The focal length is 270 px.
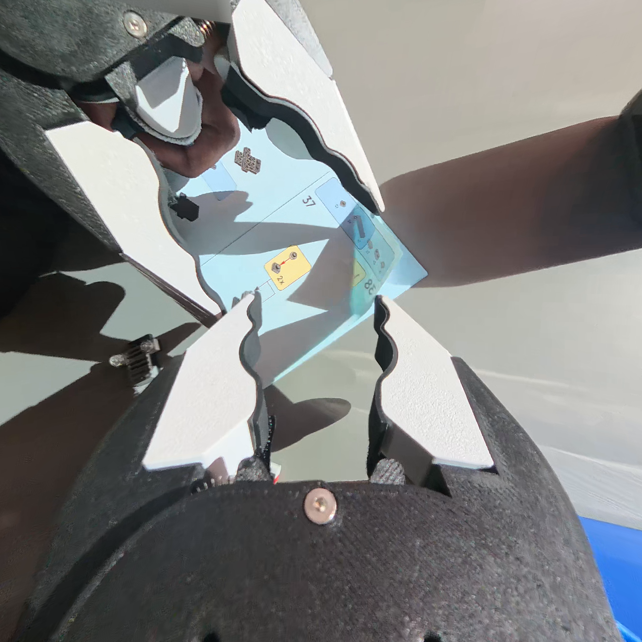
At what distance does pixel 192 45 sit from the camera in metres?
0.094

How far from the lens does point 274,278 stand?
179mm

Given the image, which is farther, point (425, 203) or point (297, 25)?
point (425, 203)

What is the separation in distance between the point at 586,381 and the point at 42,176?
244mm

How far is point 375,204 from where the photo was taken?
0.487ft

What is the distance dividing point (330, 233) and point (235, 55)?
0.310 ft

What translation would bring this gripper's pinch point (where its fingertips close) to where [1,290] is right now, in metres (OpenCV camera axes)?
(-0.241, -0.008, 0.051)

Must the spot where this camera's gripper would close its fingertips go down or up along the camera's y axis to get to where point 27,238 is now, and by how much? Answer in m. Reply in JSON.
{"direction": "up", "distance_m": 0.046}

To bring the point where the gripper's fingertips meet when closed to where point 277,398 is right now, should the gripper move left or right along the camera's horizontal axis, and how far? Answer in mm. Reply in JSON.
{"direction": "left", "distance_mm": 26}

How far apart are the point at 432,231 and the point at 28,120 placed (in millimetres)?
179

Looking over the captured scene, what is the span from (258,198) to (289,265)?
0.057 m

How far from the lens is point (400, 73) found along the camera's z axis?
18.6cm

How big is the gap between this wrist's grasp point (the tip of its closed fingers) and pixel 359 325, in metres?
0.032

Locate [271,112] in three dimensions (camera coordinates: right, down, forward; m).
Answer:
(-0.022, -0.093, 0.120)

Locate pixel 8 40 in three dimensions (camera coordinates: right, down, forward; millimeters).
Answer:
(-88, -79, 76)

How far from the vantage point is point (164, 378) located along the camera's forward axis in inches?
3.22

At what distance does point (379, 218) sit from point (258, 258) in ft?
0.276

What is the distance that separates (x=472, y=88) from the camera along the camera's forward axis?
0.570ft

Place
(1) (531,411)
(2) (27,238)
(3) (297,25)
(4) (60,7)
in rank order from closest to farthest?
1. (4) (60,7)
2. (3) (297,25)
3. (1) (531,411)
4. (2) (27,238)

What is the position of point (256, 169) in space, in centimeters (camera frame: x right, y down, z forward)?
(-4.7, -11.0, 19.5)

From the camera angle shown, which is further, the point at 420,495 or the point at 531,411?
the point at 531,411

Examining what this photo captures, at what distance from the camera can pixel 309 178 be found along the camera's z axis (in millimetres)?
186

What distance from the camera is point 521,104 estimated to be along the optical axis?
0.166m

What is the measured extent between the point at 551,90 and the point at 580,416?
0.190 m

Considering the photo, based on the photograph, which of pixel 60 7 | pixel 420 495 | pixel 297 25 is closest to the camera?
pixel 420 495

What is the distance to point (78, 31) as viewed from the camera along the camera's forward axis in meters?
0.081

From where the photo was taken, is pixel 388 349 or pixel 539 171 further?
pixel 539 171
